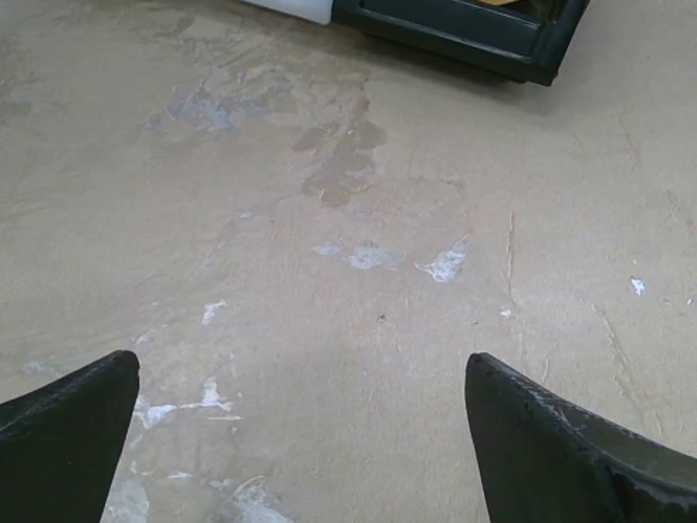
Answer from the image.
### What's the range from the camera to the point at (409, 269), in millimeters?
253 millimeters

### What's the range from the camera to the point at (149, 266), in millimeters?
249 millimeters

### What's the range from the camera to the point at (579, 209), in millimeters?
273 millimeters

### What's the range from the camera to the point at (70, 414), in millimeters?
105 millimeters

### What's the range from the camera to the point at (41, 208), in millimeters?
262 millimeters

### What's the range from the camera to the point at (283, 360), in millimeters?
230 millimeters

